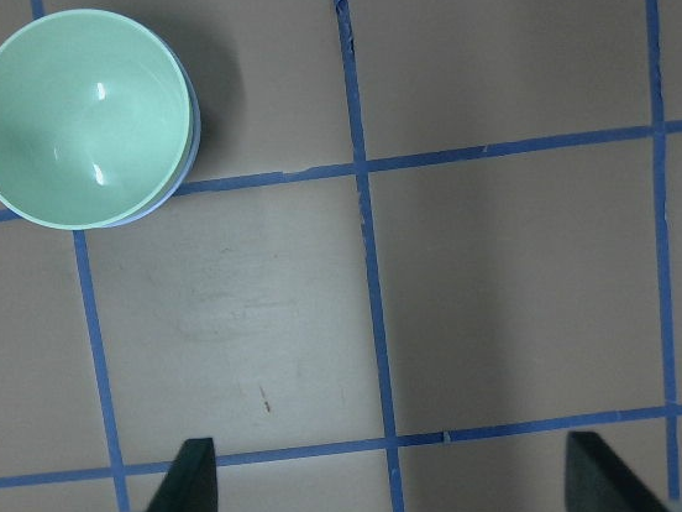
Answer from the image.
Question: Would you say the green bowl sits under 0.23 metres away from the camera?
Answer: Nope

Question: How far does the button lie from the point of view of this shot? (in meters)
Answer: There isn't a button in this view.

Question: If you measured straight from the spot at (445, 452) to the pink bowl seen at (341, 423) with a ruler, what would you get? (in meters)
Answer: This photo doesn't show any pink bowl.

